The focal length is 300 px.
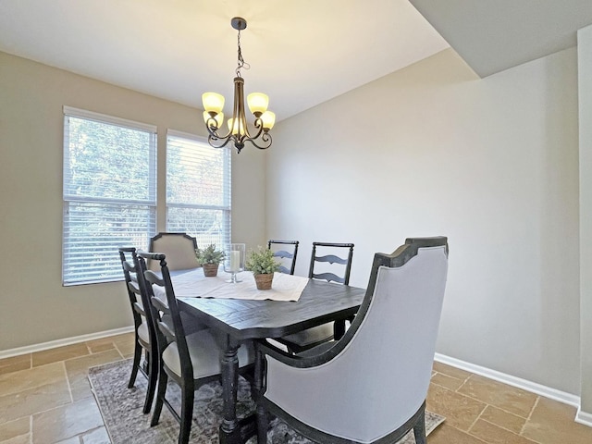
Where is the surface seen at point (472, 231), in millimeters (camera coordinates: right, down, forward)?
(1487, 82, 2510)

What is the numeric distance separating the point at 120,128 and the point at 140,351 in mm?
2510

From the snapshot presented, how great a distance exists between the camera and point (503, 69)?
7.59 feet

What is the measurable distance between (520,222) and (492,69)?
120 cm

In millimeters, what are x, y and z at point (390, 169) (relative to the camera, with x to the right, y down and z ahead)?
(978, -539, 3066)

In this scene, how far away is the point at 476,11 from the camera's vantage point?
5.66ft

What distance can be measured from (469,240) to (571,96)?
3.93 feet

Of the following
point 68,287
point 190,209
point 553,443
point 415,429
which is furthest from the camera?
point 190,209

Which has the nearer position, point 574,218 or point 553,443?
point 553,443

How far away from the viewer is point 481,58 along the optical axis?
218 cm

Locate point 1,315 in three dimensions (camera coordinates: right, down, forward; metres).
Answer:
(-2.72, 0.87, 2.74)

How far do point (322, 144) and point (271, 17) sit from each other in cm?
174

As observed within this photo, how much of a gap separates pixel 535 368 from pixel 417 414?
1.55 metres

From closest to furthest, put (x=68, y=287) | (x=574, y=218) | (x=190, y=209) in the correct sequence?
(x=574, y=218), (x=68, y=287), (x=190, y=209)

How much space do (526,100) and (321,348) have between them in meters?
2.34

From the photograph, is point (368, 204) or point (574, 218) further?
point (368, 204)

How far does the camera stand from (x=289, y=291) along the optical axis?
188 cm

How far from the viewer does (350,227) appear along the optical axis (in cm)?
344

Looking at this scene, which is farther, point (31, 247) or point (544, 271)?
point (31, 247)

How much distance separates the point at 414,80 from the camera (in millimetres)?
2877

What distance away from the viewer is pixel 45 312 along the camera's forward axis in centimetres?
295

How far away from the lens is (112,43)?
2586mm

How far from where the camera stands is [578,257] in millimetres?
2018
